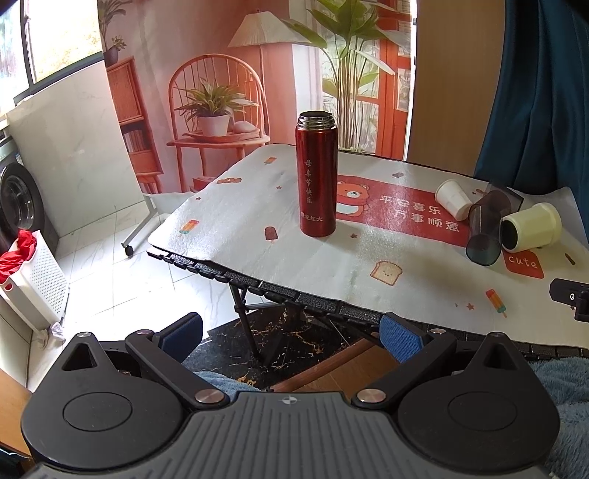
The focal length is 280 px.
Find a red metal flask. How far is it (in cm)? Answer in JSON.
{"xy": [316, 128], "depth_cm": 34.7}
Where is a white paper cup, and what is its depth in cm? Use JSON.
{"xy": [451, 195], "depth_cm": 46.4}
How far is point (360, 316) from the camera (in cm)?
34.0
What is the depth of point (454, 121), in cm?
65.9
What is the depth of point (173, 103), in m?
0.914
